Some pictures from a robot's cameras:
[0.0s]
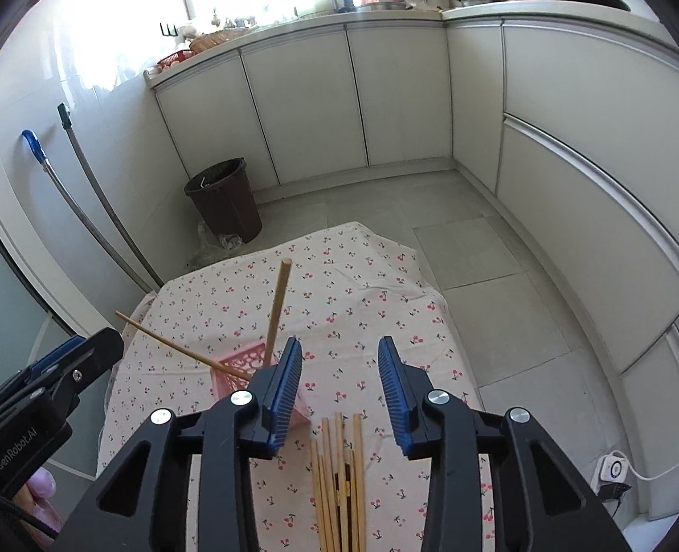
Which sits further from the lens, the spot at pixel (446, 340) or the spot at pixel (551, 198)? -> spot at pixel (551, 198)
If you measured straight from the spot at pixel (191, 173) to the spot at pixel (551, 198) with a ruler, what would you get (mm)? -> 1344
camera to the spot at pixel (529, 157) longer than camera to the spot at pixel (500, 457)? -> Yes
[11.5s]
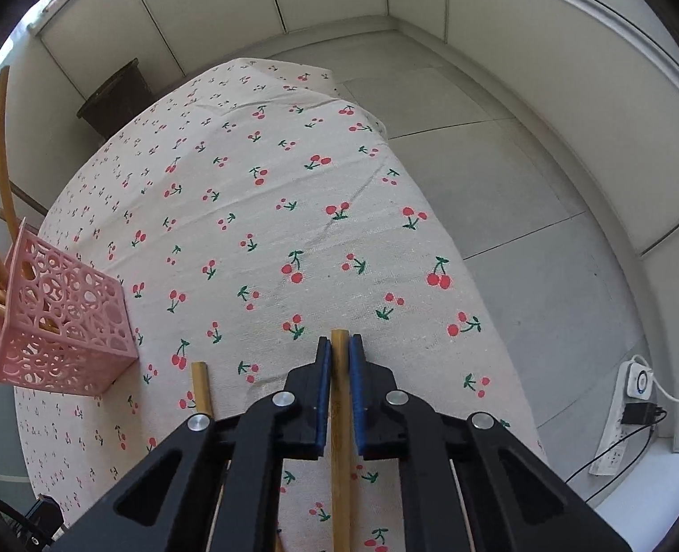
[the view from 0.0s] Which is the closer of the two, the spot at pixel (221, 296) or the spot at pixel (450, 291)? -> spot at pixel (221, 296)
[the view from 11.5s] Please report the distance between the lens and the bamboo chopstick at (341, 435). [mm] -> 108
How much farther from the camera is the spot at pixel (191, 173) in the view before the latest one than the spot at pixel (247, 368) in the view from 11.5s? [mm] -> 913
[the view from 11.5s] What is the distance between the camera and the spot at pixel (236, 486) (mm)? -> 44
